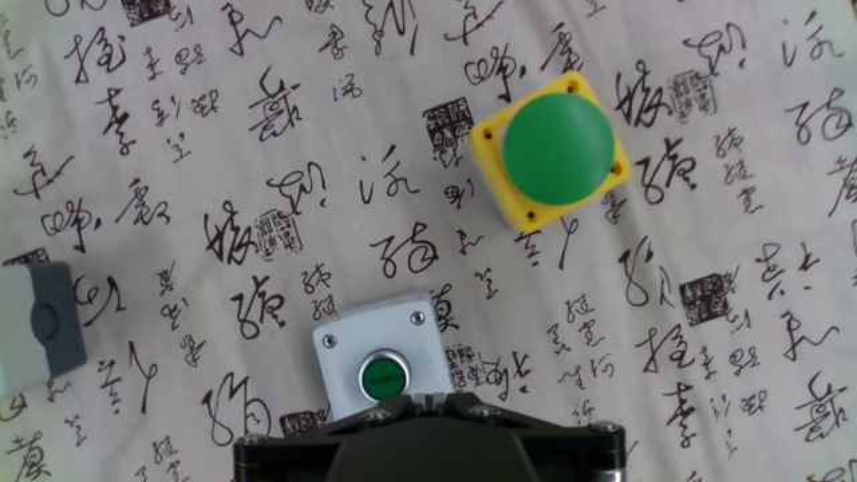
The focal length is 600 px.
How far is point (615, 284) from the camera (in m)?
0.409
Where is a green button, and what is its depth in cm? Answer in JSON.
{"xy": [557, 142], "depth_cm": 32.0}
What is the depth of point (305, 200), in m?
0.407
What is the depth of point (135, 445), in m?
0.414
